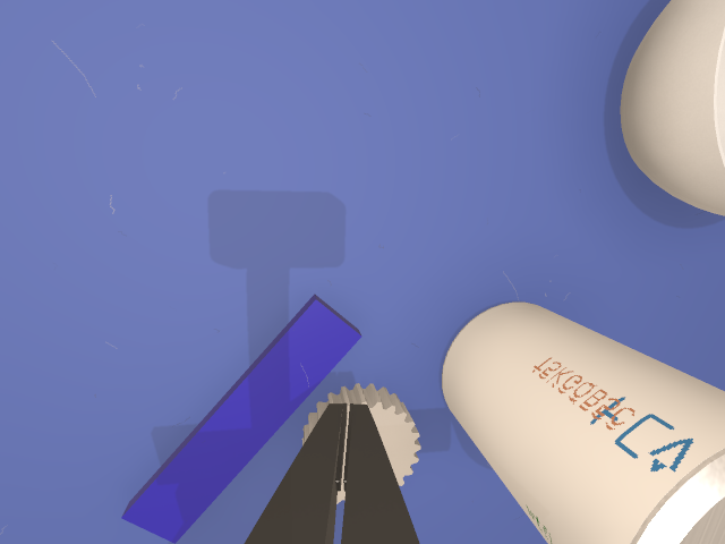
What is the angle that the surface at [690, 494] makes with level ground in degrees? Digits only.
45

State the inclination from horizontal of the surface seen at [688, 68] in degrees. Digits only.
85

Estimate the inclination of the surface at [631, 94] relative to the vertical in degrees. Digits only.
28

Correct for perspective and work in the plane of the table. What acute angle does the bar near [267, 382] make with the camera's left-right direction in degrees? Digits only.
47

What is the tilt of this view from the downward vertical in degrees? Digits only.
17

